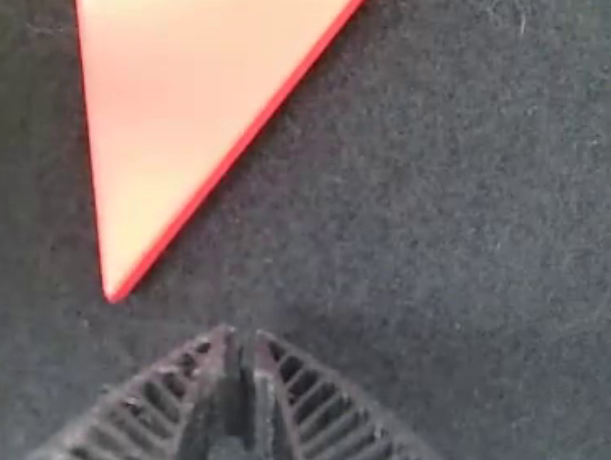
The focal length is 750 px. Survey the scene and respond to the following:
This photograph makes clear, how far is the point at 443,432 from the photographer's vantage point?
0.138m

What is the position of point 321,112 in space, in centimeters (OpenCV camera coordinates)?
(0.3, -2.2, 14.0)

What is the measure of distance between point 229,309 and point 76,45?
2.27 inches

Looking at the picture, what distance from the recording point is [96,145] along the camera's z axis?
0.133 meters

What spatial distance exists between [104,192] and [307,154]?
0.123ft

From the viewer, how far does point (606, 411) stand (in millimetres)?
137

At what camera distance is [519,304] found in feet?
0.453

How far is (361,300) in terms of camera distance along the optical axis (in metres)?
0.138

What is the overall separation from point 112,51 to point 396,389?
0.080 meters

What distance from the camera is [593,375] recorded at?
13.7 cm

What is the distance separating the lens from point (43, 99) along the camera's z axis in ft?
0.461

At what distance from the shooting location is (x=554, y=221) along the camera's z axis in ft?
0.456

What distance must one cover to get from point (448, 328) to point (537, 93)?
1.83 inches

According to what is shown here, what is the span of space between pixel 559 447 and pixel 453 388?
0.022 m

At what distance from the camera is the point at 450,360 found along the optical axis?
0.454 ft

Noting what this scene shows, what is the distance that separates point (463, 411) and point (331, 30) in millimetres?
73

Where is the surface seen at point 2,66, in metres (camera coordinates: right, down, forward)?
(-0.057, -0.031, 0.141)

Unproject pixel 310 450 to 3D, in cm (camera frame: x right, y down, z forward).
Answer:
(0.1, 2.9, 9.9)
